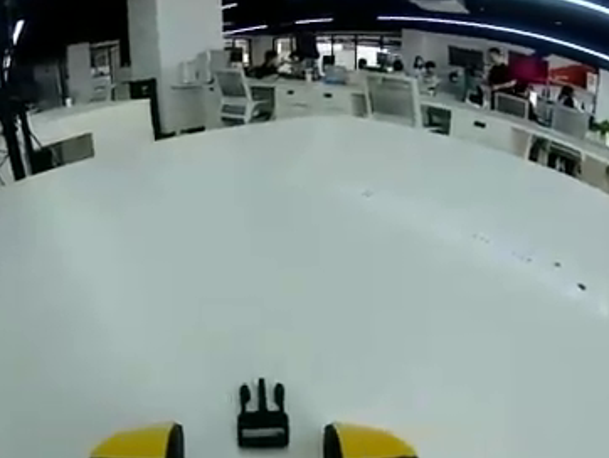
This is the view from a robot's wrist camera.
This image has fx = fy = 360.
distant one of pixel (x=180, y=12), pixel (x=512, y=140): pixel (x=180, y=12)
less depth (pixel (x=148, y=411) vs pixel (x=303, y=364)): pixel (x=148, y=411)
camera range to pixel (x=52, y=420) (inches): 4
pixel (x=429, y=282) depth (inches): 9
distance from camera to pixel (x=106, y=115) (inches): 69
